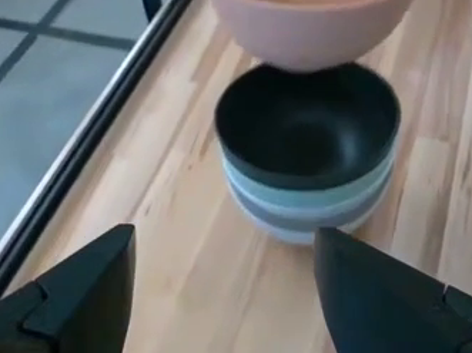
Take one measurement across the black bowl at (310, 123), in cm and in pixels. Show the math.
Physical size ≈ 14.1 cm
Edge pixels: (217, 130), (398, 124)
Size in pixels = sqrt((398 - 217)^2 + (130 - 124)^2) = 181 px
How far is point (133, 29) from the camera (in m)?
2.130
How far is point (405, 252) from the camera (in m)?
0.440
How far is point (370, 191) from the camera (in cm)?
34.8
